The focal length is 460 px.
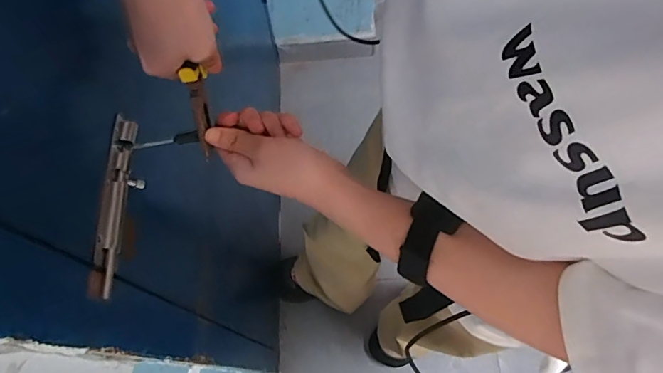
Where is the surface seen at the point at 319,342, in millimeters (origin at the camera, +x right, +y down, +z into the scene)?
(-36, 452, 1345)

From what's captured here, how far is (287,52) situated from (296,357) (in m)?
1.025

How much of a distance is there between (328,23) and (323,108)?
0.966 ft

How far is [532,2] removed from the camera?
0.593 feet

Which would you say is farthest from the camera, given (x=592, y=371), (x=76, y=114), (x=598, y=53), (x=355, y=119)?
(x=355, y=119)

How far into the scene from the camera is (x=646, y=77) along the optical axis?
0.487ft

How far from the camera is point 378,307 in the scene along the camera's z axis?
1.396 m

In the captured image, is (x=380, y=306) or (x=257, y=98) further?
(x=257, y=98)

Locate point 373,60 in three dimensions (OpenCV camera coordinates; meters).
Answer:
(0.153, -0.457, 1.683)

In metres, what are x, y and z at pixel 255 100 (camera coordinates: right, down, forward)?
(-0.279, -0.315, 1.696)

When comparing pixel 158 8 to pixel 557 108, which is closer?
pixel 557 108

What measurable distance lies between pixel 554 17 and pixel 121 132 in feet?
1.087

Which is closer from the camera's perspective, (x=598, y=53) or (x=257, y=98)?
(x=598, y=53)

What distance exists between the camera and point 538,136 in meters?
0.192

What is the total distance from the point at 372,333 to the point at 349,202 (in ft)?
3.597

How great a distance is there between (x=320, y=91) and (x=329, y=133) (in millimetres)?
160

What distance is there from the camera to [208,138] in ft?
1.275

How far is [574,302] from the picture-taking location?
0.277 m

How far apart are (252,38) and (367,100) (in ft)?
1.456

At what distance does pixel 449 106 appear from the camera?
0.248 meters

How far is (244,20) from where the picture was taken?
143.6 centimetres

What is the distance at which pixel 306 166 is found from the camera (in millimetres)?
369

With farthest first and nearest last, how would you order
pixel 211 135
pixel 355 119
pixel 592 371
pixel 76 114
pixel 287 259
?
pixel 355 119 > pixel 287 259 > pixel 76 114 > pixel 211 135 > pixel 592 371
